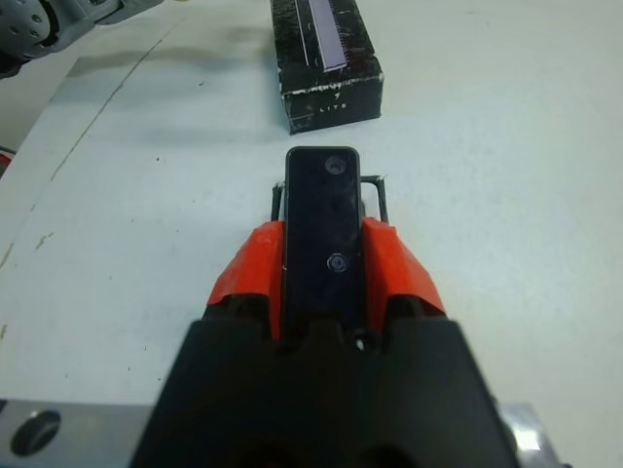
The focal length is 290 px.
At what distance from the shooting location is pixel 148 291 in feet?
0.460

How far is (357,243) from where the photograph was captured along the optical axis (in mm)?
111

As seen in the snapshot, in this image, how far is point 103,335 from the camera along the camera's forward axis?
5.19 inches

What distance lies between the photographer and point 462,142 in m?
0.167

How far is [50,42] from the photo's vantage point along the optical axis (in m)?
0.181

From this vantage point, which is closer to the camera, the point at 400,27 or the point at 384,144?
the point at 384,144

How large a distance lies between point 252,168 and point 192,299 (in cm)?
8.1

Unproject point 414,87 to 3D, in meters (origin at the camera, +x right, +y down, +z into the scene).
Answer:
(0.061, -0.107, 0.189)

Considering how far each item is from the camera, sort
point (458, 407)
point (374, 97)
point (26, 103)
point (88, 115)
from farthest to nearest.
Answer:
1. point (26, 103)
2. point (88, 115)
3. point (374, 97)
4. point (458, 407)

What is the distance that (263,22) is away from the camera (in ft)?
0.768

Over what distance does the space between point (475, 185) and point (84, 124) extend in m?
0.252

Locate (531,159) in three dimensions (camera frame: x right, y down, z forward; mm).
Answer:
(116, -51, 159)

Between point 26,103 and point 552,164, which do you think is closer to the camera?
point 552,164

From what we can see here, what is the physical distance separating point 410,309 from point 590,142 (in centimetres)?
17.3

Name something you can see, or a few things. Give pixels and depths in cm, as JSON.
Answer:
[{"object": "pale strip", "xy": [328, 45], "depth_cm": 17.1}]

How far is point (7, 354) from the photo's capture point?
13.0cm

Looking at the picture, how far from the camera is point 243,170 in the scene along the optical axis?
6.65 inches

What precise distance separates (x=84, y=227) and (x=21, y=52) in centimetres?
14.2
